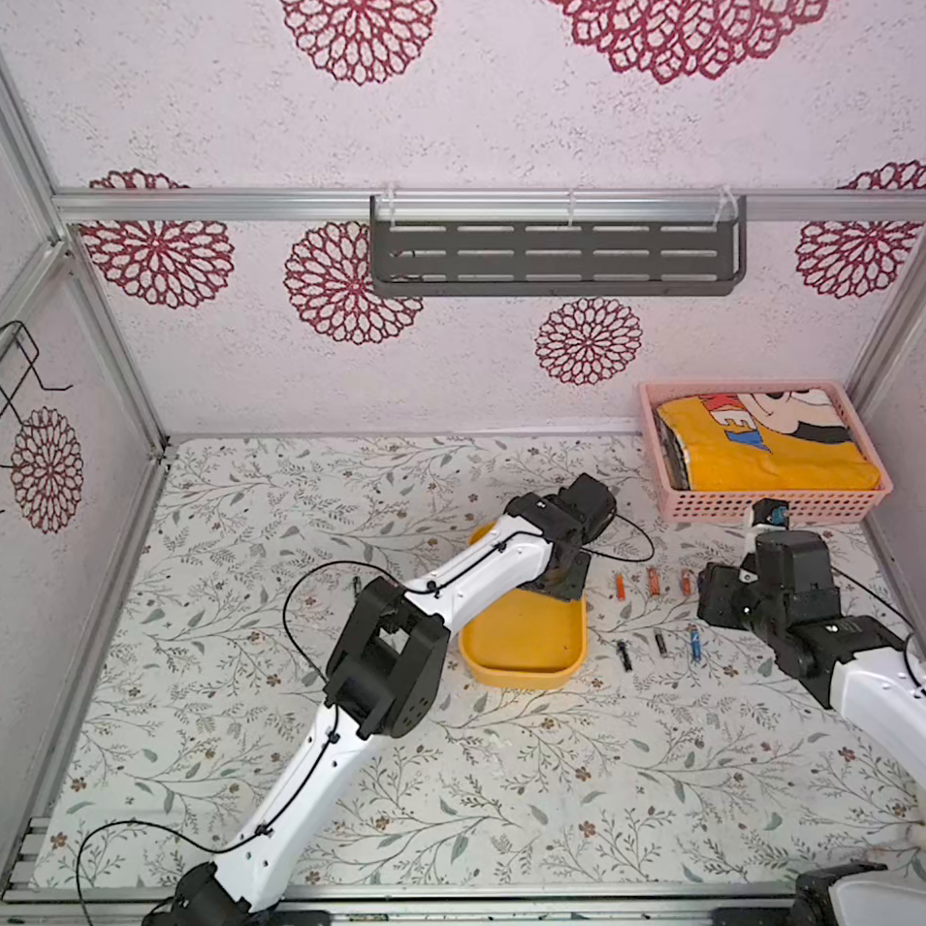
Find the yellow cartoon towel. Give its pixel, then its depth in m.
(769, 440), 1.132 m
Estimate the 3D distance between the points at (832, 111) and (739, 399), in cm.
43.2
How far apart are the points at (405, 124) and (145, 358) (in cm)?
56.3
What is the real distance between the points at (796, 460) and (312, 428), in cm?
79.3
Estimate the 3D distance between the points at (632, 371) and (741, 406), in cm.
18.4
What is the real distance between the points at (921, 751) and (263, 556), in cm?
85.7
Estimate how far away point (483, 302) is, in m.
1.102
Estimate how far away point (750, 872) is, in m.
0.809
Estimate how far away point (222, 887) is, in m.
0.658
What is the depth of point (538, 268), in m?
0.957
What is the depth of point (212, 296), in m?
1.071
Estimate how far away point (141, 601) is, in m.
1.039
